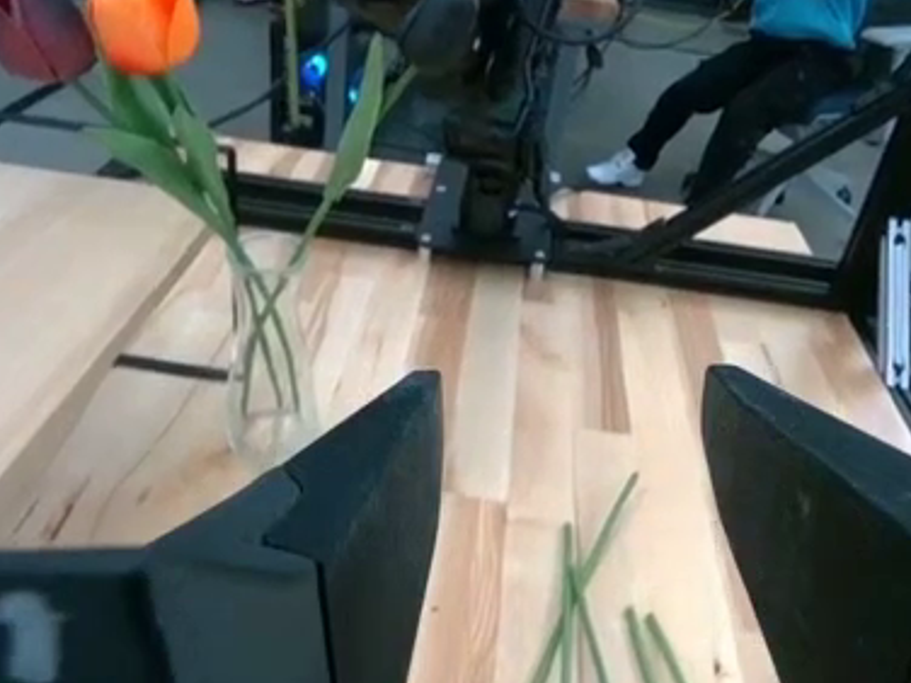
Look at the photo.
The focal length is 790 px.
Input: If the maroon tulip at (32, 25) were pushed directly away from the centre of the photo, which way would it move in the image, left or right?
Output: left
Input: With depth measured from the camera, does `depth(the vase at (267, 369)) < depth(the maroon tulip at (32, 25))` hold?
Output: no
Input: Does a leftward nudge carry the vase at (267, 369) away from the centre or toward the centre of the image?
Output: away from the centre
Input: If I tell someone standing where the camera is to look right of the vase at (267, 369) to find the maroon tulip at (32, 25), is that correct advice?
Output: no
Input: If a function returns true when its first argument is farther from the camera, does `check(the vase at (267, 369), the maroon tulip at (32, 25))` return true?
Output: yes
